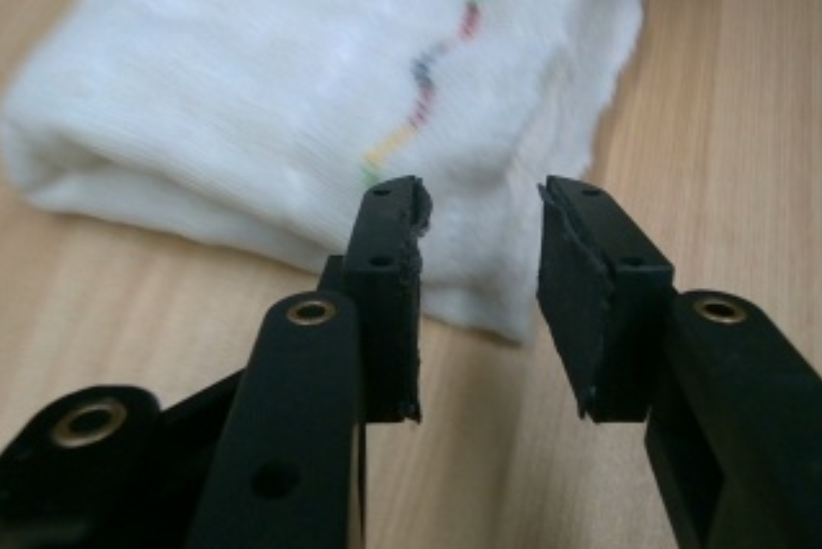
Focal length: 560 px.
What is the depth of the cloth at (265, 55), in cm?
14.2
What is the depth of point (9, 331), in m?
0.136
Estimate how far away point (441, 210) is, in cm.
12.3
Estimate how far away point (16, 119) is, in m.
0.128
